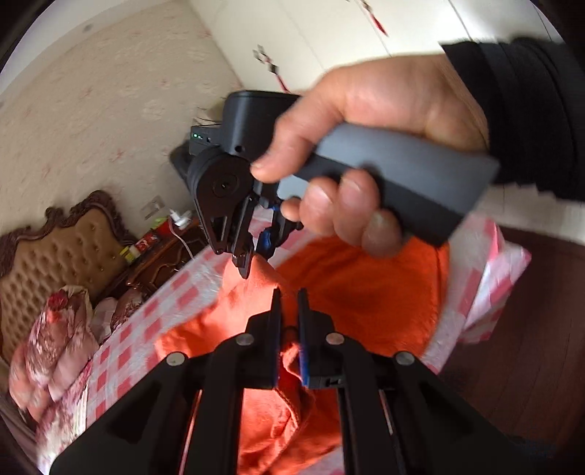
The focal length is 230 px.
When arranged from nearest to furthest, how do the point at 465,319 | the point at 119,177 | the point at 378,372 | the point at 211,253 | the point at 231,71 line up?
the point at 378,372, the point at 465,319, the point at 211,253, the point at 119,177, the point at 231,71

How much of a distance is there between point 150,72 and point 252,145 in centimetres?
184.6

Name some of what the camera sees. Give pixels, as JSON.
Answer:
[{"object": "black sleeve", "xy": [529, 109]}]

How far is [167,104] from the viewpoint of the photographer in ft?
4.018

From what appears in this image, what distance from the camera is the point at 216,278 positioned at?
1.433 ft

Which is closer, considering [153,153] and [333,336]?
[333,336]

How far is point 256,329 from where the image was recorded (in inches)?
3.43

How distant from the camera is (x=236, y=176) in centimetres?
11.4

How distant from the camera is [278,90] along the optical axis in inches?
50.47

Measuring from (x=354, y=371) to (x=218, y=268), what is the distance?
0.442 m

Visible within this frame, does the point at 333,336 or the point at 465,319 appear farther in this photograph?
the point at 465,319

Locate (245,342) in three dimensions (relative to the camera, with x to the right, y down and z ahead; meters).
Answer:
(-0.016, 0.037, 0.076)

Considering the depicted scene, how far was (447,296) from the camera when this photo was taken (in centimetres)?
18.4

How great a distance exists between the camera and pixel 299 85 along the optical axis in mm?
1139

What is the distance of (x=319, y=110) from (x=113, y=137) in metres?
1.680

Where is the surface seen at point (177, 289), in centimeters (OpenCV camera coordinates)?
(-27.1, 11.6, 48.9)

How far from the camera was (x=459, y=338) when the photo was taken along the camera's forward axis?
0.145 metres

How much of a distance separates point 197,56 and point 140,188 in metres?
1.144
